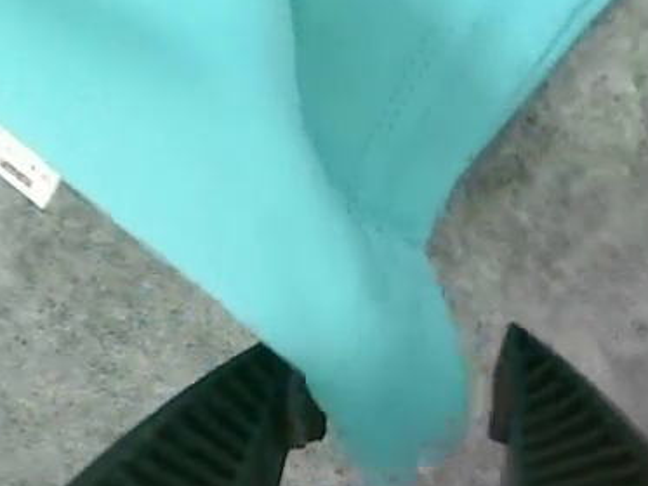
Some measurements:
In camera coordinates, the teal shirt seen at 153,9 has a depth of 14 centimetres.
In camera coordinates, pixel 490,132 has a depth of 15 centimetres.
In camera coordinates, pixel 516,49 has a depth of 14 centimetres.
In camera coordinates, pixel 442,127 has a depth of 15 centimetres.
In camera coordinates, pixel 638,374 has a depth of 18 centimetres.
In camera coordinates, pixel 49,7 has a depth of 14 centimetres.
